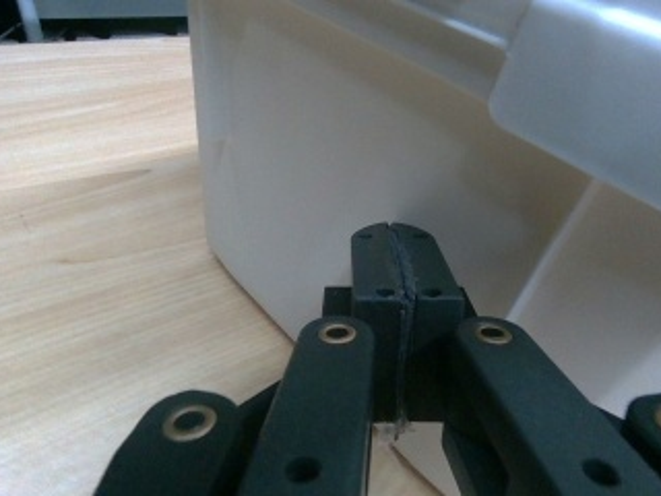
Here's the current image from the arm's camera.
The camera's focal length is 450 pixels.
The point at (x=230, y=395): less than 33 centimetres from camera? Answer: Yes.
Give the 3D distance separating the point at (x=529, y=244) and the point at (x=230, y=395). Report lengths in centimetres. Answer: They're about 11.5 centimetres apart.
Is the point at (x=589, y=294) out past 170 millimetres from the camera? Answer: No.
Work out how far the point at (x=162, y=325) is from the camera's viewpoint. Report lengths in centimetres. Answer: Roughly 17.3 centimetres.
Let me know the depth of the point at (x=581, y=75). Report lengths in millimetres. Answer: I'd say 62 millimetres.
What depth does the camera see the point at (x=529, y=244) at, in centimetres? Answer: I'd estimate 8.1 centimetres.
